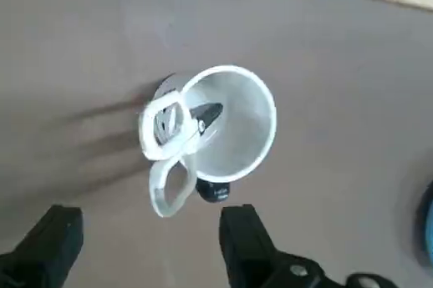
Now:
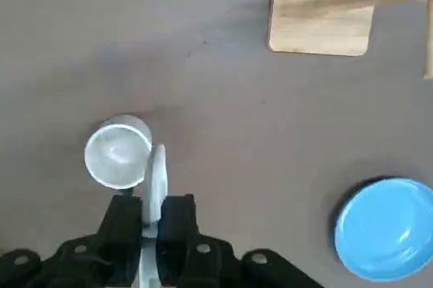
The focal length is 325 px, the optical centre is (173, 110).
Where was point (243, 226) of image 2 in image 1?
[329, 235]
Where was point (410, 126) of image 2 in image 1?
out of view
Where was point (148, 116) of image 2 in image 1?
hidden
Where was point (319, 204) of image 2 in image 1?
[407, 197]
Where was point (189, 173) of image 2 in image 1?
[271, 163]
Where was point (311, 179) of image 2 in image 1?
[401, 166]
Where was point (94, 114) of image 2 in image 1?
[143, 69]
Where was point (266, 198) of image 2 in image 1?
[355, 193]
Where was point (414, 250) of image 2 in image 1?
out of view
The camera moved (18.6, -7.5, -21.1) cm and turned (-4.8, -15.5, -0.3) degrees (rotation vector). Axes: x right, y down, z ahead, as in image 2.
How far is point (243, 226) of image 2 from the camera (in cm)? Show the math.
Same point in image 1: (329, 235)
Lens distortion: small
Without the rotation = (329, 235) rotated by (4.8, 15.5, 0.3) degrees = (448, 226)
Parallax in x = 448 − 243 = 205 px
Pixels from centre = 448 − 173 = 275 px
Depth = (focal length × move right − pixels from centre × move ahead) / parallax = (325 × 18.6 − 275 × (-21.1)) / 205 = (6045 − (-5802.5)) / 205 = 11847.5 / 205 = 57.8 cm
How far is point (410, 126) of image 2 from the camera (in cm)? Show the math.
Same point in image 1: out of view, so can't triangulate
Depth by eye ≈ 54.9 cm
